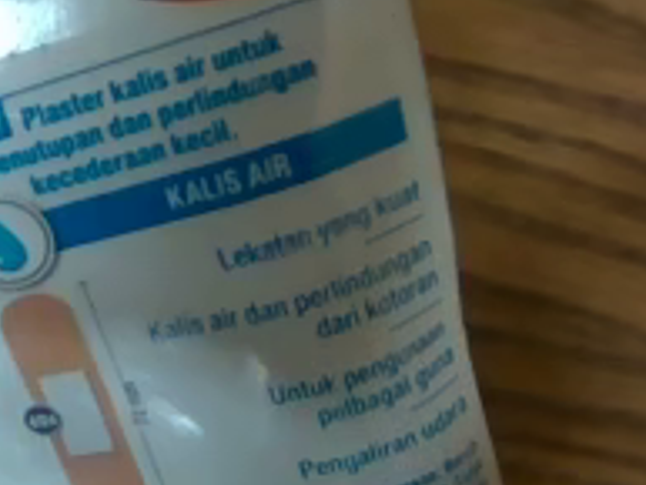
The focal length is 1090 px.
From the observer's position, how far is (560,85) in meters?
0.128

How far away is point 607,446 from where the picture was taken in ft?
0.492

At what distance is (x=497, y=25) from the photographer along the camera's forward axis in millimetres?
124

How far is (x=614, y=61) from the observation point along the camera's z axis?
0.129 metres

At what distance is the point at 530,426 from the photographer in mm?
147

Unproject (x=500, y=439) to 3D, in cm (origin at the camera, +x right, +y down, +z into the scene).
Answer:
(2.1, 2.5, 14.7)

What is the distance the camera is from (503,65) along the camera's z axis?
126 mm

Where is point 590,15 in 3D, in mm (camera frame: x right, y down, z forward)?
(27, -24, 126)

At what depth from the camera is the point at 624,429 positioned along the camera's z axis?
0.490 feet

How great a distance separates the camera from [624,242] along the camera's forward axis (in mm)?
138

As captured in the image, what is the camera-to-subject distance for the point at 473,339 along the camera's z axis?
0.140 m
